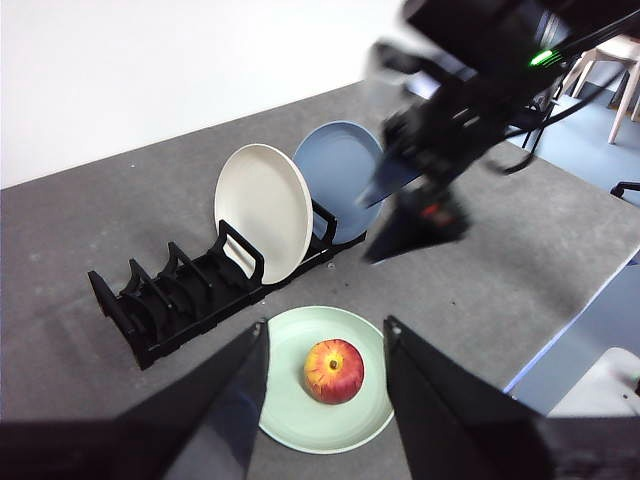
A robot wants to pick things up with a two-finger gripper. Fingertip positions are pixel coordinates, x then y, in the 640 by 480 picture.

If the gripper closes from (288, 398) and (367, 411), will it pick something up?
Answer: No

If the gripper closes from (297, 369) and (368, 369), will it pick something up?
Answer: Yes

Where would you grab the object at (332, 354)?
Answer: [[296, 367], [370, 382]]

